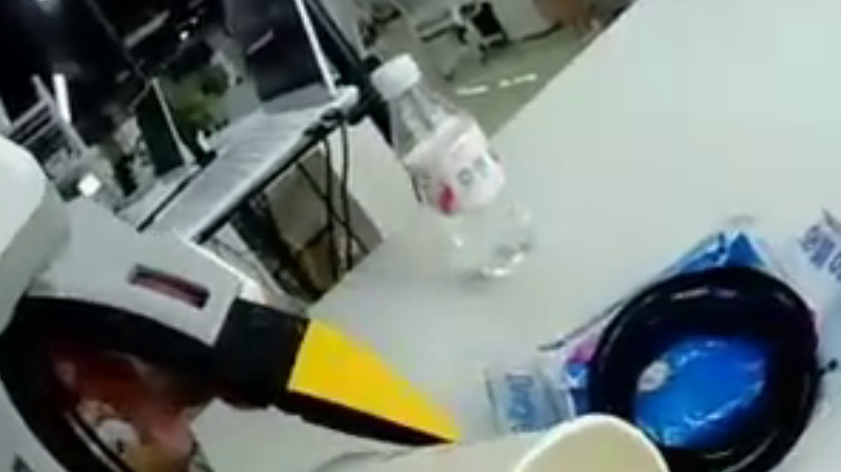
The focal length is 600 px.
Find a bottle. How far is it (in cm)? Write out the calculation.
Pixel: (461, 186)
Edges: (395, 57), (507, 274)
Apparent size = sqrt((507 - 395)**2 + (274 - 57)**2) = 244 px
Physical size ~ 17.9 cm
Depth = focal length * physical size / apparent size = 600 * 17.9 / 244 = 44.0 cm
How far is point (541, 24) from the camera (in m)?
4.100
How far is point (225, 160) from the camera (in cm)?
81.9
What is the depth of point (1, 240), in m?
0.130
